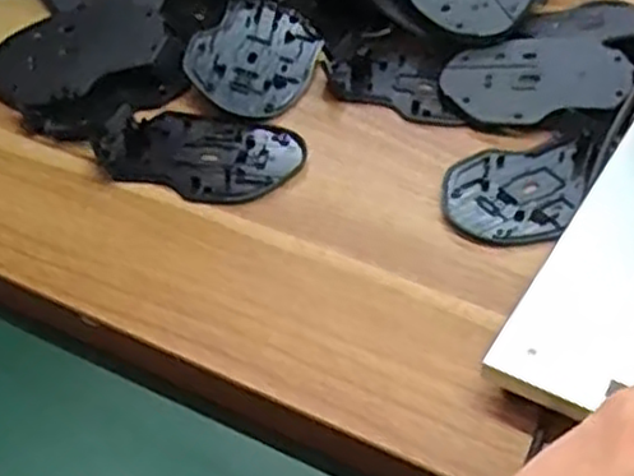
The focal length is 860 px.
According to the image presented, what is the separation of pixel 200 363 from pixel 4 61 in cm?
28.1

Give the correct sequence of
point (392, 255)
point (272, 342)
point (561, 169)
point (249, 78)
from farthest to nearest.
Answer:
1. point (249, 78)
2. point (561, 169)
3. point (392, 255)
4. point (272, 342)

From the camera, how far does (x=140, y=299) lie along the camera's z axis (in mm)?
420

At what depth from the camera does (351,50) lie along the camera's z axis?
56.5 cm

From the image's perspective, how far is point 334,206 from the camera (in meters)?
0.468

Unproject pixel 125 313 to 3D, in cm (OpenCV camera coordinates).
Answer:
(-9.1, 3.6, 41.4)

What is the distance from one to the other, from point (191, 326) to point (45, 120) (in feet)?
0.601

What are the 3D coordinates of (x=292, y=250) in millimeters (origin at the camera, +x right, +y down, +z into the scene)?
(-12, 7, 440)

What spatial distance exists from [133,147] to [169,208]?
5.5cm

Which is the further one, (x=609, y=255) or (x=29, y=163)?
(x=29, y=163)

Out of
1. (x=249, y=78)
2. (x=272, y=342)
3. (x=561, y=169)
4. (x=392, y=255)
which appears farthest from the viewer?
(x=249, y=78)

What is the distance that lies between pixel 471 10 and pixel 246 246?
23.5cm

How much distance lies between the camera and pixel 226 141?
0.508 m

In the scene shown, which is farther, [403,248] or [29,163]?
[29,163]

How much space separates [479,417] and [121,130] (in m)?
0.271

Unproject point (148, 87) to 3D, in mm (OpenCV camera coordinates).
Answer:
(-103, -92, 534)

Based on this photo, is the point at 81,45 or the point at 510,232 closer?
the point at 510,232

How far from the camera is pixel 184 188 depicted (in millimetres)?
476

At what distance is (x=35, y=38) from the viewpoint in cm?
57.0

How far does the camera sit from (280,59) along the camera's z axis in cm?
55.9

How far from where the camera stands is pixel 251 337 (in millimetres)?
399

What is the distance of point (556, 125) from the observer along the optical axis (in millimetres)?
500

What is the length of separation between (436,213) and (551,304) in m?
0.101
